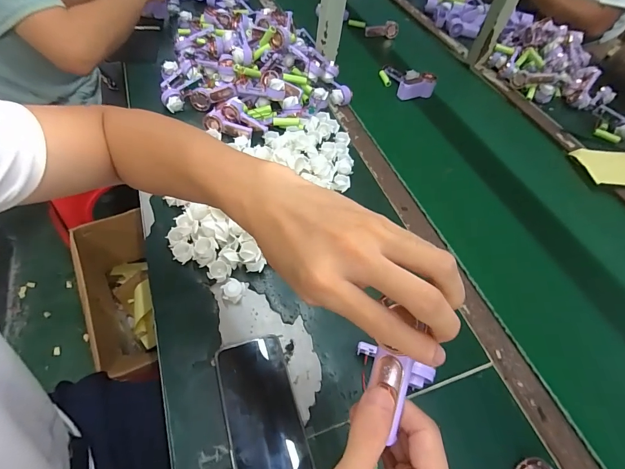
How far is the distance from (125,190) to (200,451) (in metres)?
1.282

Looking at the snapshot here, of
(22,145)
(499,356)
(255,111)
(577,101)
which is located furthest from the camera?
(577,101)

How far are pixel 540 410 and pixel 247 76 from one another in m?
0.705

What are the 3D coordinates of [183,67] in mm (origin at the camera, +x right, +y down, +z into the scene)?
(-268, -346, 715)

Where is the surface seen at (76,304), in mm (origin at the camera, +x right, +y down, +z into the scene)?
(-801, 237, 1175)

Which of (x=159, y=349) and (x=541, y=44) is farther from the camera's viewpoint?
(x=541, y=44)

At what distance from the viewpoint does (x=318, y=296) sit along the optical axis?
19.0cm

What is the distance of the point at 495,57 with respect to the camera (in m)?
0.884

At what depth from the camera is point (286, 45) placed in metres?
0.700

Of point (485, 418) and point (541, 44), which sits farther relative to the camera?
point (541, 44)

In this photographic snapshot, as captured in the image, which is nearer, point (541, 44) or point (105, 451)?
point (105, 451)

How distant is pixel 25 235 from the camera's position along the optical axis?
128.4 centimetres

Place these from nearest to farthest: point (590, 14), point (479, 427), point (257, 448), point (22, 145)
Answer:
point (22, 145), point (257, 448), point (479, 427), point (590, 14)

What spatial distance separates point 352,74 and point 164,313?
65.9 centimetres

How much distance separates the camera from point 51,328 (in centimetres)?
111.4

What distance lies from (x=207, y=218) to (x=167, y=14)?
73.0 centimetres

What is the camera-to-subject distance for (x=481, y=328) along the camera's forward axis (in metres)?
0.482

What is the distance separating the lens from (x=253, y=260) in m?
0.490

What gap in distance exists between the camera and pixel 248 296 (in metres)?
0.486

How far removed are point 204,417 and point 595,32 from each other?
1459 mm

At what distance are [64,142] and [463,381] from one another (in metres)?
0.492

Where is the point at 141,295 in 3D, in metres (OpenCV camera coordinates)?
(-0.520, 0.184, 1.055)

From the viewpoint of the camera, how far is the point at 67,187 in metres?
0.308
